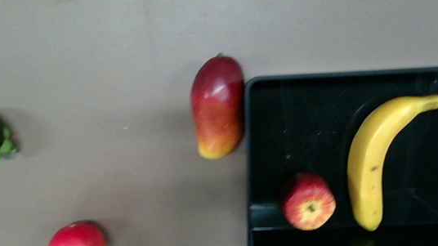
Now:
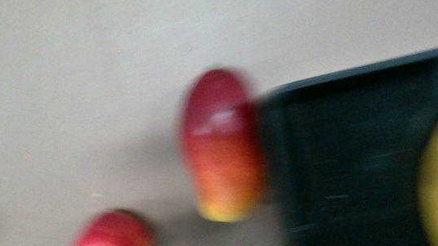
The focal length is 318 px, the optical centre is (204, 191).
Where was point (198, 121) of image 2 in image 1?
[204, 88]
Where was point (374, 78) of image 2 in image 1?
[328, 79]
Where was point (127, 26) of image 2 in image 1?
[167, 12]
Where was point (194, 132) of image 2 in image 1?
[199, 95]
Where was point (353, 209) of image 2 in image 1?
[300, 168]
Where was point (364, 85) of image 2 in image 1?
[320, 83]
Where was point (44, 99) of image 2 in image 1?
[100, 53]
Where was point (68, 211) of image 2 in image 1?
[102, 136]
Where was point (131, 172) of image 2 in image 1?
[152, 115]
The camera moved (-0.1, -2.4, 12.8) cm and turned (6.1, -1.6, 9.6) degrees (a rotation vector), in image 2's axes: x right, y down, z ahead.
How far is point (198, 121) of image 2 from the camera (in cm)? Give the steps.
Same point in image 1: (204, 88)
Lens distortion: small
Corrected for the turn = (204, 88) rotated by (-6.1, 1.6, -9.6) degrees = (199, 125)
Disparity in y = 125 − 121 = 4 px, too small to triangulate
Depth by eye ≈ 21.5 cm
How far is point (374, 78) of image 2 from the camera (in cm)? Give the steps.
Same point in image 1: (328, 79)
Lens distortion: small
Corrected for the turn = (328, 79) rotated by (-6.1, 1.6, -9.6) degrees = (317, 96)
Disparity in x = 317 − 374 = -57 px
Pixels from centre = 317 − 204 = 113 px
Depth = (focal length × move right − pixels from centre × move ahead) ÷ disparity = (318 × (-0.1) − 113 × 12.8) ÷ (-57) = (-31.8 − 1446.4) ÷ (-57) = -1478.2 ÷ (-57) = 25.9 cm
